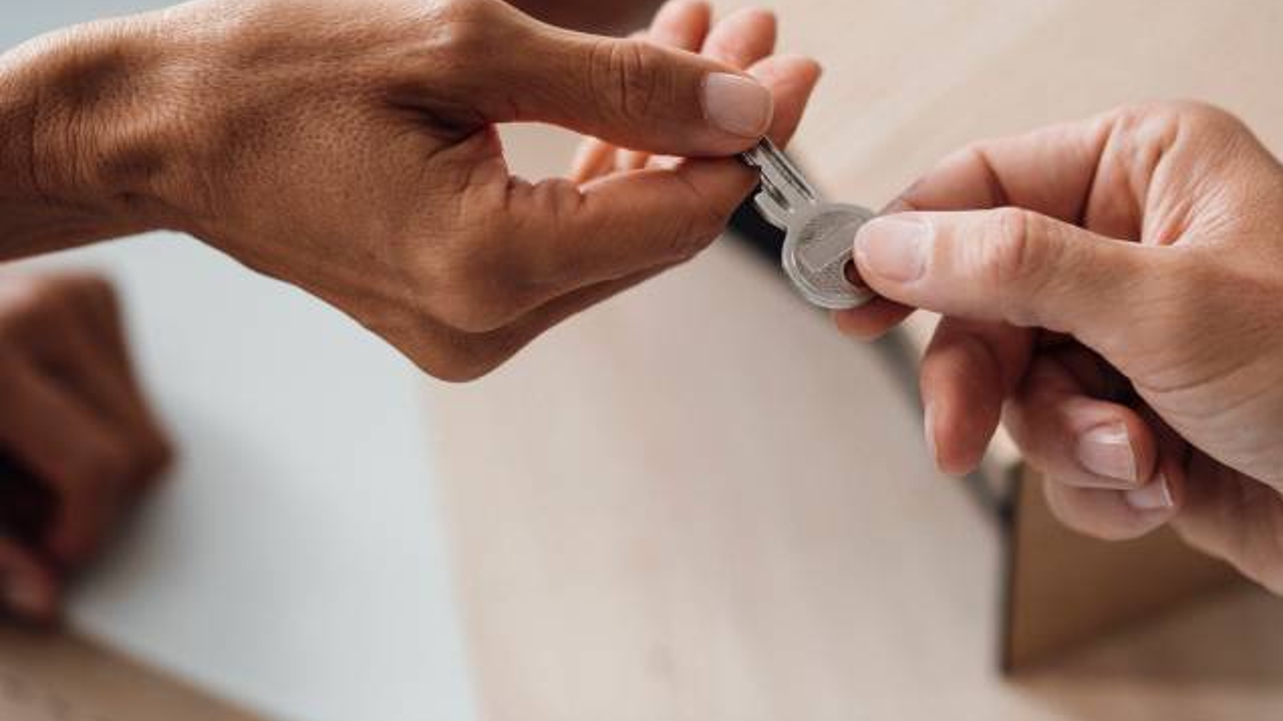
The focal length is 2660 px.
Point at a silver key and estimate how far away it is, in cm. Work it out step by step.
Position in the image: (808, 230)
Endpoints: (760, 143), (850, 307)
Apparent size = √((850 − 760)² + (307 − 143)²) = 187 px
Physical size ≈ 4.2 cm
Depth = focal length × physical size / apparent size = 2660 × 4.2 / 187 = 59.7 cm
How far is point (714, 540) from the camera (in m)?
0.782
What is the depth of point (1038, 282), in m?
0.565
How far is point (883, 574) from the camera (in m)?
0.774
